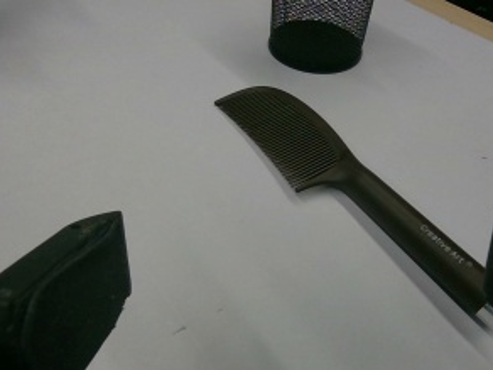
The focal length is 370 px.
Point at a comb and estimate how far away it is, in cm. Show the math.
Location: (303, 147)
Edge pixels: (240, 91), (492, 324)
Span in pixels = √((492 - 240)² + (324 - 91)²) = 343 px
Actual span ≈ 21.6 cm
Depth = focal length × actual span / span in pixels = 370 × 21.6 / 343 = 23.3 cm
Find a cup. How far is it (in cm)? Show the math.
Location: (318, 27)
Edge pixels: (270, 36), (363, 36)
Span in pixels = 363 - 270 = 93 px
Actual span ≈ 7.5 cm
Depth = focal length × actual span / span in pixels = 370 × 7.5 / 93 = 29.8 cm
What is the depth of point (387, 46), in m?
0.340
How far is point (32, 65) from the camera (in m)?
0.289
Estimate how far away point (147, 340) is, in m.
0.159
